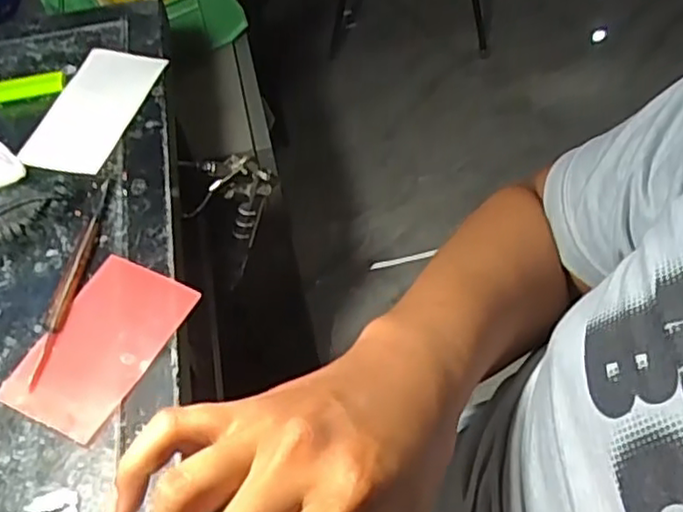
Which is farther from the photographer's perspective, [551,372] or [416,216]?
[416,216]

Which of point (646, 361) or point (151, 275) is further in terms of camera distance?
point (151, 275)

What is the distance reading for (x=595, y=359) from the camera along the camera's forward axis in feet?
0.942

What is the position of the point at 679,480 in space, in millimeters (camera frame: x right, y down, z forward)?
(117, 78, 237)

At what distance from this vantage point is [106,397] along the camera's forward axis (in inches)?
16.07

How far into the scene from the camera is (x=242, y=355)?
1283mm

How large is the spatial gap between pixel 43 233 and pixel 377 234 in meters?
0.979

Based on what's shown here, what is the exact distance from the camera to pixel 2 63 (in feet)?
2.022

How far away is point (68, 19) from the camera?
646mm

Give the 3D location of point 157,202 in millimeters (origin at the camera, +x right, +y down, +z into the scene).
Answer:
(-137, -40, 506)

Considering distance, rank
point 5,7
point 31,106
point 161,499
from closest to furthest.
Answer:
point 161,499 → point 31,106 → point 5,7

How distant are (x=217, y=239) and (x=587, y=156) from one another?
1.269 feet

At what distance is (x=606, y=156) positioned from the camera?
0.397 meters

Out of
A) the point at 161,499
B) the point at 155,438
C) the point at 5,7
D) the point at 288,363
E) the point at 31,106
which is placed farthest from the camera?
the point at 288,363

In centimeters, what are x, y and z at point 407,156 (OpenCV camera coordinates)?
(14.3, -21.6, 148.9)

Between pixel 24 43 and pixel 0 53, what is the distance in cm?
2.4

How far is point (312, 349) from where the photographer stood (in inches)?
52.34

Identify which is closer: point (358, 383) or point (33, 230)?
point (358, 383)

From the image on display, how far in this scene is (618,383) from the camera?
271 mm

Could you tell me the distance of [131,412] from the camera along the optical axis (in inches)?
15.98

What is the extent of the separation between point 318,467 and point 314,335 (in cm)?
108.2

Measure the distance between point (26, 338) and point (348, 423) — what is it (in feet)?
0.902

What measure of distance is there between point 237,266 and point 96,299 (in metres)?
0.274
